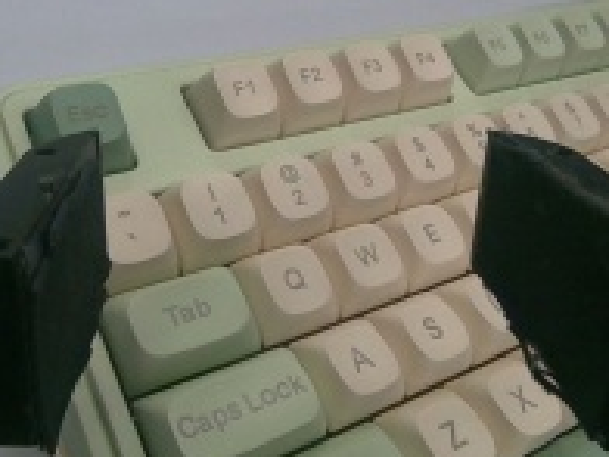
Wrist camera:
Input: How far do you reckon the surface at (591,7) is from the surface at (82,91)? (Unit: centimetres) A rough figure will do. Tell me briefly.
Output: I'd say 17 cm.
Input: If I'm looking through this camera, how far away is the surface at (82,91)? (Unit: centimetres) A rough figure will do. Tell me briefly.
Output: Maybe 13 cm.
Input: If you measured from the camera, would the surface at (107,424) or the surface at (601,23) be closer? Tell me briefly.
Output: Closer: the surface at (107,424)
